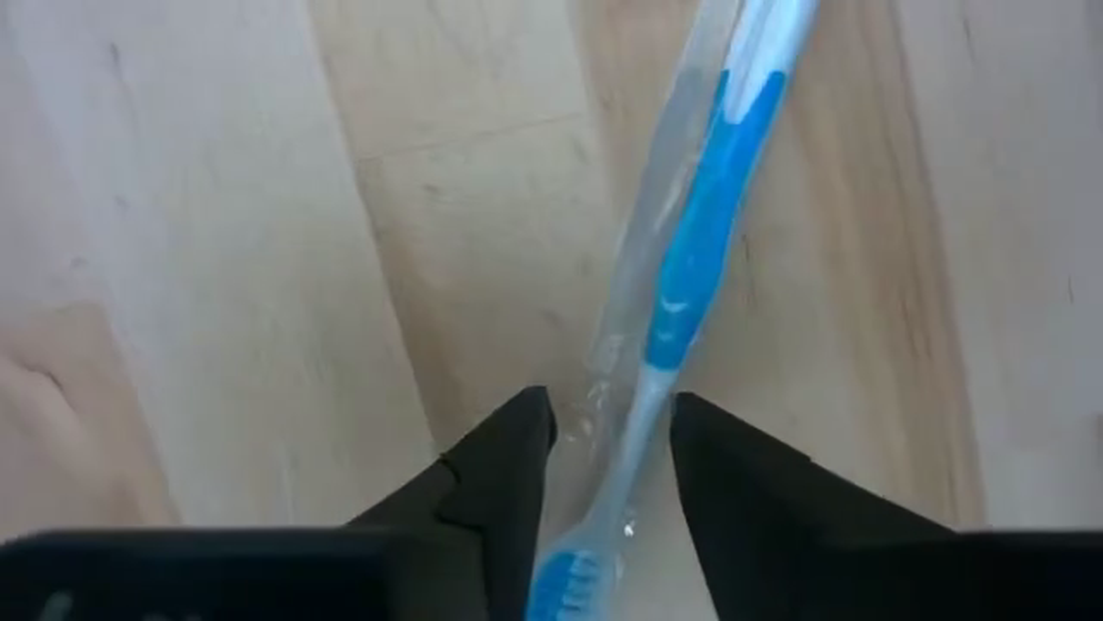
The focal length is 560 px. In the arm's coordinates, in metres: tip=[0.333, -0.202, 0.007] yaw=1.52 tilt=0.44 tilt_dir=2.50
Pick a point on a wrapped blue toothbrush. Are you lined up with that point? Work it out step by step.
Wrapped blue toothbrush: at (700, 275)
Spot straight below the gripper: (578, 401)
Gap right in the picture: about 0.025 m
Gap up in the picture: about 0.029 m
Picture right, in the arm's axes = (cos(yaw), sin(yaw)) = (cos(1.52), sin(1.52)) = (0.051, 0.999)
Picture up, in the arm's axes = (-sin(yaw), cos(yaw)) = (-0.999, 0.051)
Move = gap right * picture right + gap up * picture up = 0.025 * (0.051, 0.999) + 0.029 * (-0.999, 0.051) = (-0.028, 0.026) m
Target = tip + move = (0.333, -0.202) + (-0.028, 0.026) = (0.305, -0.176) m
Distance to move = sqrt((-0.028)^2 + 0.026^2) = 0.038 m
Lined up (within 0.02 m)? 0.038 >= 0.02, so no
